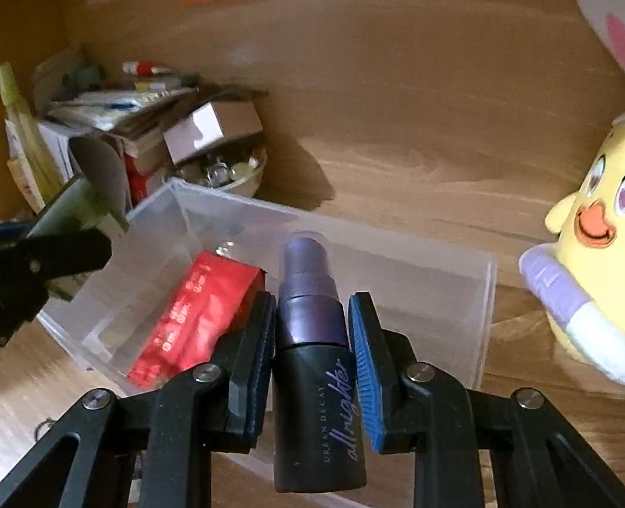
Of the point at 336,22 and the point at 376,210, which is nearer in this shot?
the point at 336,22

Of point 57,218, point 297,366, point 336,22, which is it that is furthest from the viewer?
point 336,22

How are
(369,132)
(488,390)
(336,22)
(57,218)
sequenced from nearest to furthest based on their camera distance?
(57,218) → (488,390) → (336,22) → (369,132)

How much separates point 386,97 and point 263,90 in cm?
12.7

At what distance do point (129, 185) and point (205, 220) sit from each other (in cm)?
13.1

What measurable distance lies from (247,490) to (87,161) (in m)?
0.310

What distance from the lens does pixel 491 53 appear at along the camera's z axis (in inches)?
8.93

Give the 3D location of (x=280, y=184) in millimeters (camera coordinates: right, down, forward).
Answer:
(-36, -78, 402)

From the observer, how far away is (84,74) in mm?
387

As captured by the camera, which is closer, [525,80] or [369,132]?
[525,80]

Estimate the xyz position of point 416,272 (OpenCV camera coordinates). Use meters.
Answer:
(0.069, 0.013, 0.235)

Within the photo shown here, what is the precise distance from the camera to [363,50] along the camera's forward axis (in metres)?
0.272

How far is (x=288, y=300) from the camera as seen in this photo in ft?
0.377

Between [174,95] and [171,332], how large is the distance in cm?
22.0

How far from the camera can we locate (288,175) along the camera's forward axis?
1.283 ft

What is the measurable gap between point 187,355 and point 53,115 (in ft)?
1.023

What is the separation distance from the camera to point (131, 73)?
37.7cm

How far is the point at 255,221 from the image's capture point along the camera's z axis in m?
0.269

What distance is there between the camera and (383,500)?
170 mm

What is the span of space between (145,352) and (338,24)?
305 mm

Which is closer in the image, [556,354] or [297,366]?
[297,366]

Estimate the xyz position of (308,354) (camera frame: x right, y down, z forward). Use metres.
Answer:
(-0.001, 0.029, 0.101)

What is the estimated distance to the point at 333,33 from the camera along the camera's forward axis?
0.890 ft
